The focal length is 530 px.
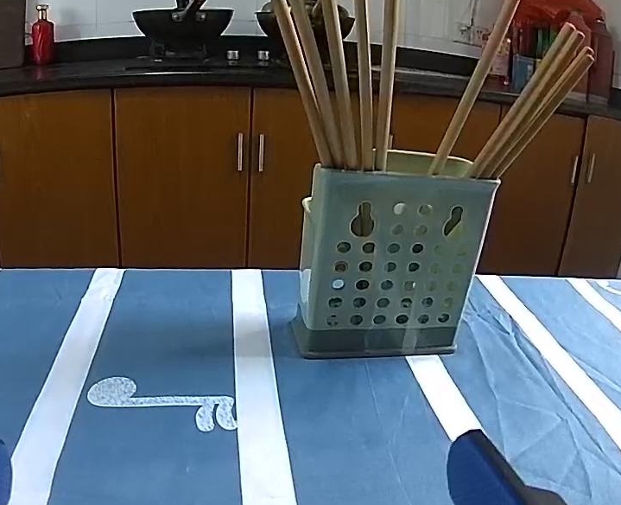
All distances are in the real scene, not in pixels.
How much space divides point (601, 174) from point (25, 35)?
2217 mm

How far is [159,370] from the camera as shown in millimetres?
362

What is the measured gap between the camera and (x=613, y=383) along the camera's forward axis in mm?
399

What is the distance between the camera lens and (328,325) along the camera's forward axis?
1.284ft

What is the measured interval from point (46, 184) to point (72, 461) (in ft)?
4.312

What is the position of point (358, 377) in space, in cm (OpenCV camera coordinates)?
(3.6, 9.0, 38.0)

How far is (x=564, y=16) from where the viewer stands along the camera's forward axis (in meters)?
1.837

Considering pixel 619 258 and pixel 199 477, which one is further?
pixel 619 258

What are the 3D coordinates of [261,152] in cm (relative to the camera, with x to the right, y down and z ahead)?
(-13.7, -28.7, 150.3)

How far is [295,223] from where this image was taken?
1.616 meters

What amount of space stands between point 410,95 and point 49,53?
1271 millimetres

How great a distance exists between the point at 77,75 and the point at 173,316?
1164 millimetres

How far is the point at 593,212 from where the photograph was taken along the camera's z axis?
1.855 meters

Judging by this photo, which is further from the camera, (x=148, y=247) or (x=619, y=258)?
(x=619, y=258)

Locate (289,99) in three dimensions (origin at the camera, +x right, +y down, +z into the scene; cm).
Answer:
(-5.1, -43.5, 146.5)

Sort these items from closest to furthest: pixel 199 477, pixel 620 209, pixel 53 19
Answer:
pixel 199 477, pixel 53 19, pixel 620 209

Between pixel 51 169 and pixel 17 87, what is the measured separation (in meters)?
0.261

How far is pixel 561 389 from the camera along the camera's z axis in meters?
0.385

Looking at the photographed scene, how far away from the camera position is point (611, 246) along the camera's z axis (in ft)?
6.396

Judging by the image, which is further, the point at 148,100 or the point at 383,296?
the point at 148,100

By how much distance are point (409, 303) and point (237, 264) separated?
1264mm

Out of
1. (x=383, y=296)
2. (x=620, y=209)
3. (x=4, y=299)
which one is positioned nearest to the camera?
(x=383, y=296)

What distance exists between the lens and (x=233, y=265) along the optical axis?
162.5 cm
